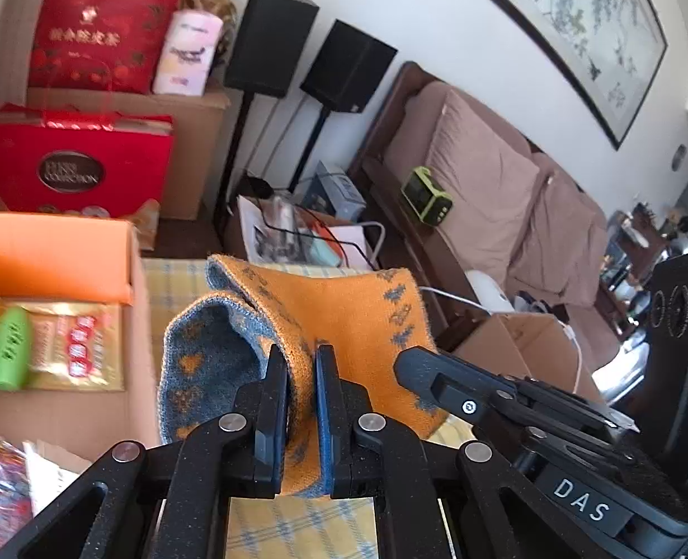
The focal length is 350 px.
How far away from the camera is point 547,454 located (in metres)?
0.081

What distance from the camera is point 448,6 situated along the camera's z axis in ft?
2.607

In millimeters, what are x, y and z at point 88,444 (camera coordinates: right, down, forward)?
(-179, 122, 176)

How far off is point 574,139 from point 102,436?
2016 mm

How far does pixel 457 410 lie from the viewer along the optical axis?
0.396 ft

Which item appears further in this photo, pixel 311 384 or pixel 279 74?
pixel 279 74

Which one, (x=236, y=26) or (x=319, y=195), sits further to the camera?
(x=319, y=195)

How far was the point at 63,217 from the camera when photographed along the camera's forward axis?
194 millimetres

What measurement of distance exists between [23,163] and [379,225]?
30.88 inches

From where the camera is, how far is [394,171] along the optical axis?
1.003m

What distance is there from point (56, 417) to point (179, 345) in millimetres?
176

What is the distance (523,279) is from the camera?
132.3cm

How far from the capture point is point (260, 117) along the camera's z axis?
2.829ft

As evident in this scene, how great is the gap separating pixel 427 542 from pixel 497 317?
0.472 m

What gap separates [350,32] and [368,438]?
842mm

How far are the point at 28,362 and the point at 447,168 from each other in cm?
96.1

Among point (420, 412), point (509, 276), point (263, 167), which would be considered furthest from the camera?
point (509, 276)

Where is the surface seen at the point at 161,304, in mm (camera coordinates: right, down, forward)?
(-174, 24, 297)

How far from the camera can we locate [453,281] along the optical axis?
2.165 ft

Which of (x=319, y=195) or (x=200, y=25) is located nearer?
(x=200, y=25)

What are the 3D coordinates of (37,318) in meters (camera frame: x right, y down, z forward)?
(-0.259, 0.035, 0.206)

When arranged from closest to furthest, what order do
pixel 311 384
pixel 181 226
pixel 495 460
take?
pixel 495 460 → pixel 311 384 → pixel 181 226

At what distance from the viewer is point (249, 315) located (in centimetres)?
11.8
